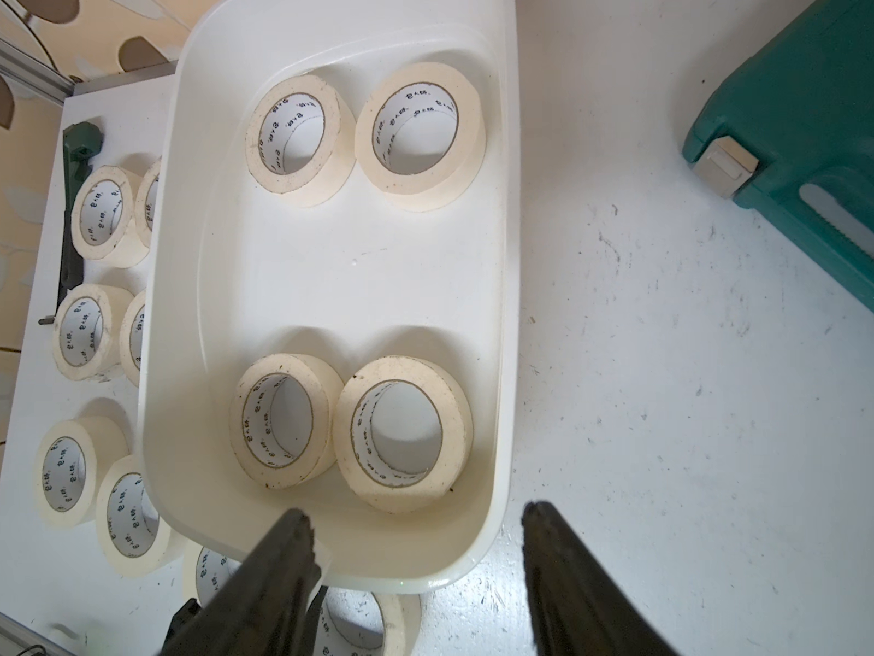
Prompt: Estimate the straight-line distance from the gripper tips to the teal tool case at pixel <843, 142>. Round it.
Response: 32 cm

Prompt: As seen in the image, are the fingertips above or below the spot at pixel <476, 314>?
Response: below

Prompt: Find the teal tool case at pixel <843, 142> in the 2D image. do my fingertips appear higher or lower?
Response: lower

